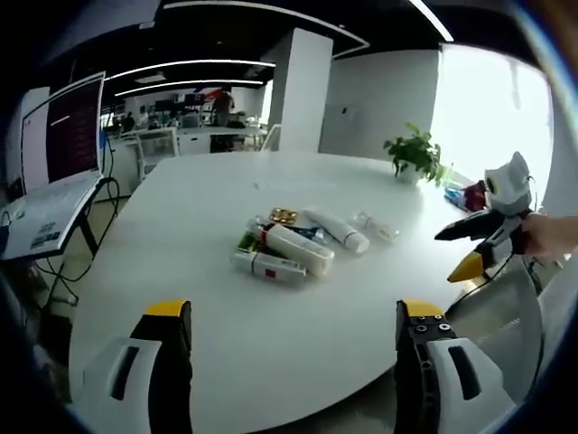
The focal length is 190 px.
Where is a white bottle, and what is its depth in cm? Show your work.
Location: (300, 249)
Opposite edges: (284, 254), (295, 232)
Apparent span = sqrt((295 - 284)^2 + (254 - 232)^2) = 25 px
Real span: about 4.2 cm
Distance = focal length * real span / apparent span = 190 * 4.2 / 25 = 31.9 cm
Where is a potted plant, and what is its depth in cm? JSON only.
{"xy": [416, 157], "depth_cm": 84.7}
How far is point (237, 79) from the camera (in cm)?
448.9
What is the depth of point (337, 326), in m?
0.225
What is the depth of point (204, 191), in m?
0.551
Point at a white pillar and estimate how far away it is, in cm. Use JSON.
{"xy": [302, 56], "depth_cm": 214.3}
